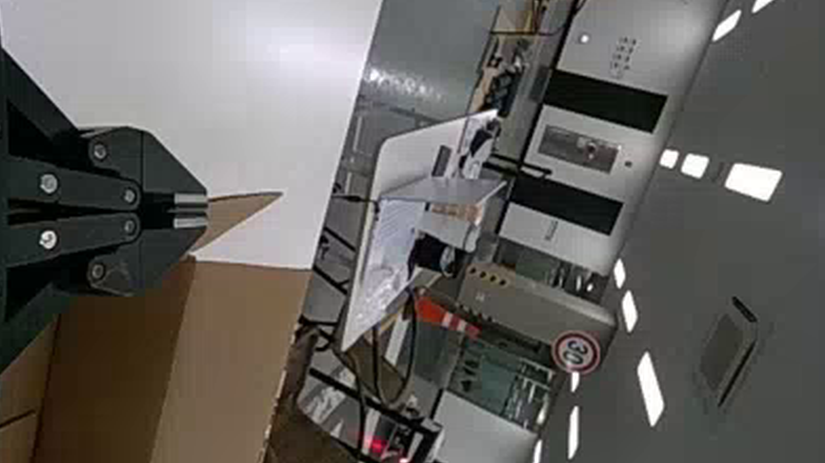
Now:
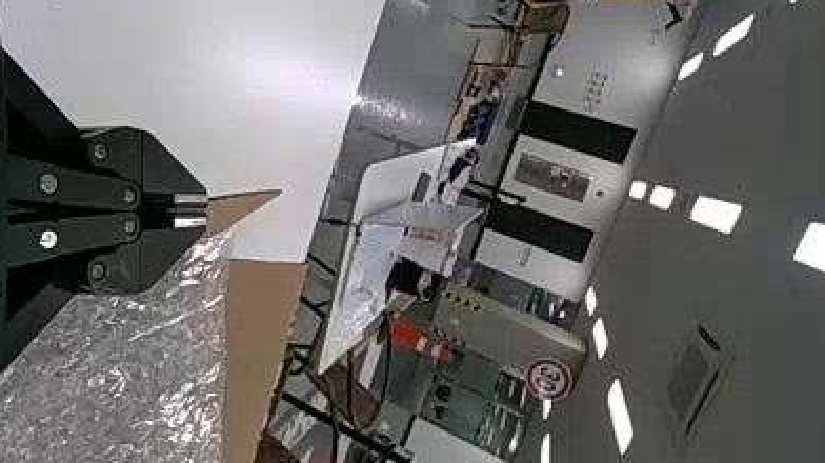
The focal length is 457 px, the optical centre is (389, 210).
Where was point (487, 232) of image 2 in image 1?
[511, 206]
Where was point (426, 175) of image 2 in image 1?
[446, 149]
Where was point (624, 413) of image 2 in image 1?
[654, 386]
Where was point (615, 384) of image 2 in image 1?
[645, 357]
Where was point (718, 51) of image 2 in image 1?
[757, 8]
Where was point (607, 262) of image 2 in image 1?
[636, 233]
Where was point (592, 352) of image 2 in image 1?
[621, 325]
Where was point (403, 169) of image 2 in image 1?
[420, 144]
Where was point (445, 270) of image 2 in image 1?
[467, 245]
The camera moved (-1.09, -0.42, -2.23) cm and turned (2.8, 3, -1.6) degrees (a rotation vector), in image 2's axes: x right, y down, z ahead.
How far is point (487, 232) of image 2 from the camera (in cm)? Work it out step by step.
Same point in image 1: (511, 206)
Lens distortion: small
Corrected for the turn = (511, 206) rotated by (-2.8, -3, 1.6) degrees = (486, 231)
Disparity in x = 486 - 487 = -1 px, too small to triangulate
Depth ≈ 1055.9 cm
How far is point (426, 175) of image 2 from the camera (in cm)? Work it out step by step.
Same point in image 1: (446, 149)
Lens distortion: small
Corrected for the turn = (446, 149) rotated by (-2.8, -3, 1.6) degrees = (423, 173)
Disparity in x = 423 - 426 = -3 px, too small to triangulate
Depth ≈ 151.5 cm
